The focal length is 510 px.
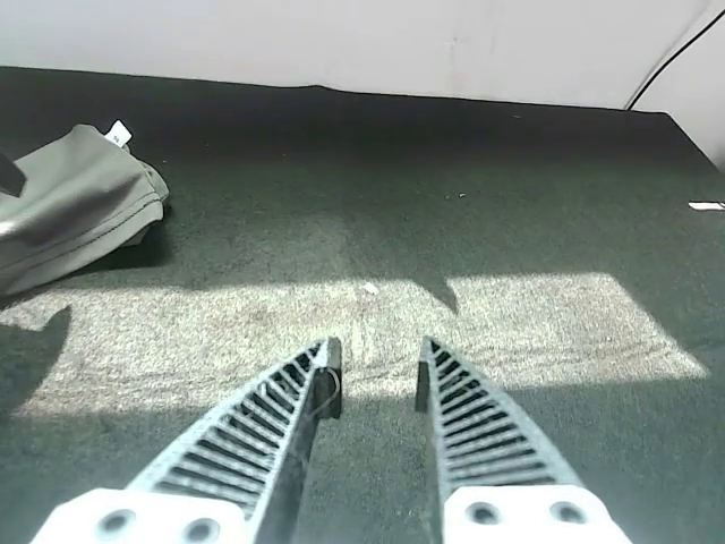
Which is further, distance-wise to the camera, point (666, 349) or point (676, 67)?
point (676, 67)

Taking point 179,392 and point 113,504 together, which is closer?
point 113,504

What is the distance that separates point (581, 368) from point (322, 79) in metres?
0.355

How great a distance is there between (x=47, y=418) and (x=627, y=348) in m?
0.359

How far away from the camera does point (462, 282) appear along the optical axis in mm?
374

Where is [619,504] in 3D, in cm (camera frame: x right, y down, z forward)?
(14.6, 13.3, 28.6)

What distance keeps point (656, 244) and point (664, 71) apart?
0.241 meters

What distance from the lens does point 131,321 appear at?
1.009 feet

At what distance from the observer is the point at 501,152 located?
1.612 feet

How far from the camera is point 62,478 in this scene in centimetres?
24.8

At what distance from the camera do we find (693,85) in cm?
58.0

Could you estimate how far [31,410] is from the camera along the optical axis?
265 mm

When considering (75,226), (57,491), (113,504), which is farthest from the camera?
(75,226)

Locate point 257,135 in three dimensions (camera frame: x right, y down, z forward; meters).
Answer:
(-0.085, -0.112, 0.445)

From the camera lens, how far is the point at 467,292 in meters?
0.368

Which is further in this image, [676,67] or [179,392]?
[676,67]

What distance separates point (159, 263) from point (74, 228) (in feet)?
0.175

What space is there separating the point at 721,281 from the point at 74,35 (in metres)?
0.585

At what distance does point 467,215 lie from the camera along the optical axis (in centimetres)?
42.4

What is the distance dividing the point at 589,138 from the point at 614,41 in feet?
0.327

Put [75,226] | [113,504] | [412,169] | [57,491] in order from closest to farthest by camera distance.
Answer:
[113,504] < [57,491] < [75,226] < [412,169]

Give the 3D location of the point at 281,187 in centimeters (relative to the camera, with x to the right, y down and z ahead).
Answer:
(-5.9, -6.1, 40.6)

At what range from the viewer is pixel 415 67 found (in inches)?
20.33
